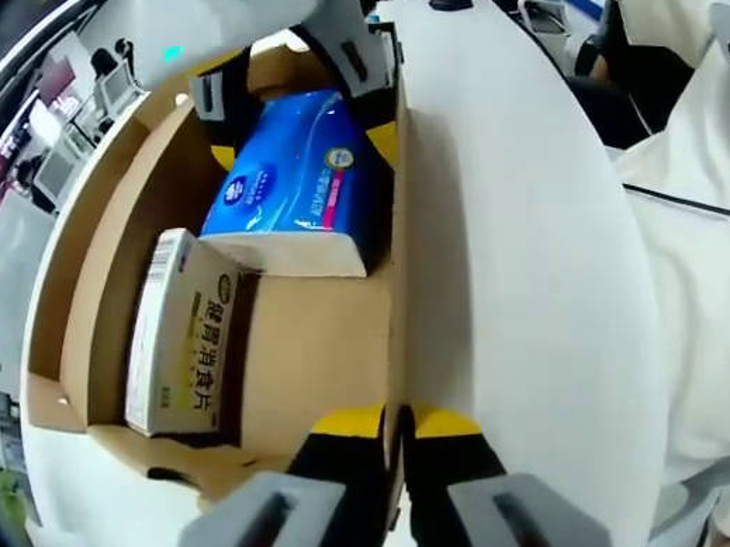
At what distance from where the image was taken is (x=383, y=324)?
17.4cm

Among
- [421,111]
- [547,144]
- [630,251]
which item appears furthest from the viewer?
[421,111]

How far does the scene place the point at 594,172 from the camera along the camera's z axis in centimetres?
18.3

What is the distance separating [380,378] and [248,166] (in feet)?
0.50

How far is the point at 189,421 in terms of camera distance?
0.14 meters

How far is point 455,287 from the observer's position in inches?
6.86

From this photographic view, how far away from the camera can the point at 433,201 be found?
202mm

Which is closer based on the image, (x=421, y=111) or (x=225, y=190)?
(x=225, y=190)

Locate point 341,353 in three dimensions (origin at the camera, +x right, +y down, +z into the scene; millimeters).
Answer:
(-15, 47, 172)

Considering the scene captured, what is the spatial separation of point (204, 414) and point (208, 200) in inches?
6.35

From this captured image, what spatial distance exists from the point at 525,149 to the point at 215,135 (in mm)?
239

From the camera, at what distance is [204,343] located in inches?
6.74

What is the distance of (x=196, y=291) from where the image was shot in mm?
167

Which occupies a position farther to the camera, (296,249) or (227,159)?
(227,159)

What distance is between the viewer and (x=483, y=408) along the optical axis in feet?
0.47

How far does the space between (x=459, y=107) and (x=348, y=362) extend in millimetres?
243

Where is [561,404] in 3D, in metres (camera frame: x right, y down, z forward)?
(0.110, 0.075, 0.130)

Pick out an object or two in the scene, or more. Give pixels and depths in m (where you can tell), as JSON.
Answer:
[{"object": "open cardboard shoe box", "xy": [101, 258]}, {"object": "small white carton", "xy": [183, 335], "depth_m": 0.153}, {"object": "blue tissue pack", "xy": [298, 180], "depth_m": 0.157}]
